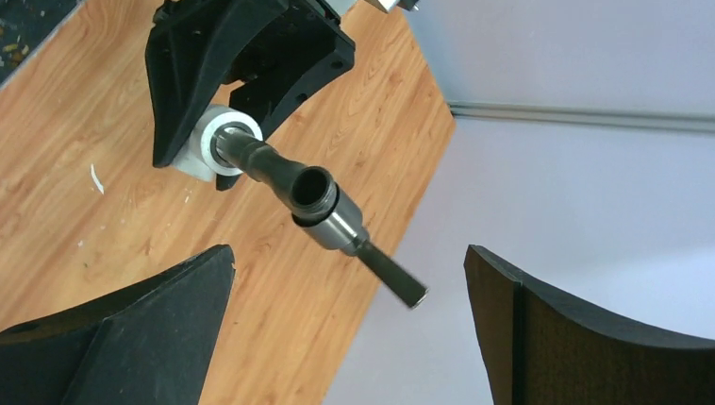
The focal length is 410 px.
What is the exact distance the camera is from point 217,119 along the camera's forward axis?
226 millimetres

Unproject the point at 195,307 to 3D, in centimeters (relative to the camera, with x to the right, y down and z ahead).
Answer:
(-4.7, 3.0, 11.7)

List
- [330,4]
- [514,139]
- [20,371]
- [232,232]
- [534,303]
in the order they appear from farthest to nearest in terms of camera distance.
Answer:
[514,139]
[232,232]
[330,4]
[534,303]
[20,371]

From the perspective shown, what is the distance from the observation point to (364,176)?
792 mm

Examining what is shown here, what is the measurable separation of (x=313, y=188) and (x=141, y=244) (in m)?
0.403

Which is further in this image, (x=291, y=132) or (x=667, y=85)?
(x=667, y=85)

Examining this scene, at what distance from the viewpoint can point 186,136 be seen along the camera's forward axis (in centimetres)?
23.4

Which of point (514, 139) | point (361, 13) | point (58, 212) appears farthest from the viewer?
point (514, 139)

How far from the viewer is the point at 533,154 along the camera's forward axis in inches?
34.68

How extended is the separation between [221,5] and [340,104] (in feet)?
1.638

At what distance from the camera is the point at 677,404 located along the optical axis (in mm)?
53

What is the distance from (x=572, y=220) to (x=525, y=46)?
0.346 metres

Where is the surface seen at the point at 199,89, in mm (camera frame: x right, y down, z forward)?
(-87, -63, 225)

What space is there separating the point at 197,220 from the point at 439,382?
0.511 meters

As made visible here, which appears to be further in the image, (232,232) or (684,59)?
(684,59)

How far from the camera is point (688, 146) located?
727mm

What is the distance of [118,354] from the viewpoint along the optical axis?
0.268 ft

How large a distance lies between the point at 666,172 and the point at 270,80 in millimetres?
769

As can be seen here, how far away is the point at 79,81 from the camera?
0.415 meters

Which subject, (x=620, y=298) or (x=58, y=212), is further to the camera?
(x=620, y=298)

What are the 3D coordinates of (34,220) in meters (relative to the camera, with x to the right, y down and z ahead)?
(-0.324, 0.018, 0.409)

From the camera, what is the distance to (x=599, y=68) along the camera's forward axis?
73.9 centimetres

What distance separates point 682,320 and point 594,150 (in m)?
0.354
